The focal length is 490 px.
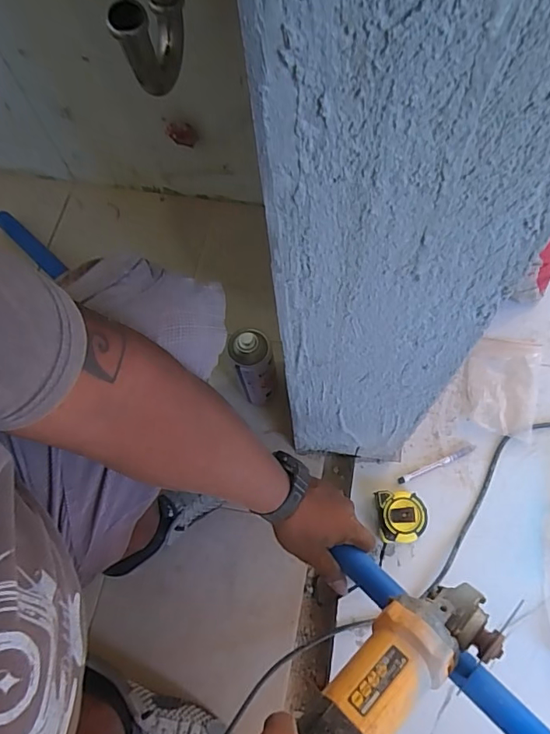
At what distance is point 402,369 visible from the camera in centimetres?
44.0

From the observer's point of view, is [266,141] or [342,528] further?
[342,528]

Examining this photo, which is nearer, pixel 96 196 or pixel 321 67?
pixel 321 67

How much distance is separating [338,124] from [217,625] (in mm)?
697

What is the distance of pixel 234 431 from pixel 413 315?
17.3 centimetres

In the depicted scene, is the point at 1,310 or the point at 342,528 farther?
the point at 342,528

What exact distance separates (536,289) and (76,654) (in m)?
0.82

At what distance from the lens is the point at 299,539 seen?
19.86 inches

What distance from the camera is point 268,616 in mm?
704

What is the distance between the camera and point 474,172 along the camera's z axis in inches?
9.01

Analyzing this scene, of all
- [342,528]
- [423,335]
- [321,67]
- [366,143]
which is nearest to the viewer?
[321,67]

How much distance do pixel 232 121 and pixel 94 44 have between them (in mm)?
216

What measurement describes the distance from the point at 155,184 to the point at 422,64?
89.7 centimetres

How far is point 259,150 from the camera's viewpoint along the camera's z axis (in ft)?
0.80

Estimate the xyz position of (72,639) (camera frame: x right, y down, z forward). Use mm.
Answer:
(-136, 185, 327)

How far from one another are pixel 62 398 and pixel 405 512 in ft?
1.75

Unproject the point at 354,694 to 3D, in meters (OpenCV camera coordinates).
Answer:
(0.064, 0.262, 0.369)

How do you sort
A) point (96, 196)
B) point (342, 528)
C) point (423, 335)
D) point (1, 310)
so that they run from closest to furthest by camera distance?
1. point (1, 310)
2. point (423, 335)
3. point (342, 528)
4. point (96, 196)

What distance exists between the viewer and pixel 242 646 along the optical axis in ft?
2.26

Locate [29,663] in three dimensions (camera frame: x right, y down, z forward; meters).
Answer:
(-0.135, 0.165, 0.268)

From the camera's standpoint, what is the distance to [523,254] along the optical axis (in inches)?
10.72

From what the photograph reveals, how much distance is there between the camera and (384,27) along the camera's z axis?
181mm

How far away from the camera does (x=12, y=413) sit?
0.28 meters
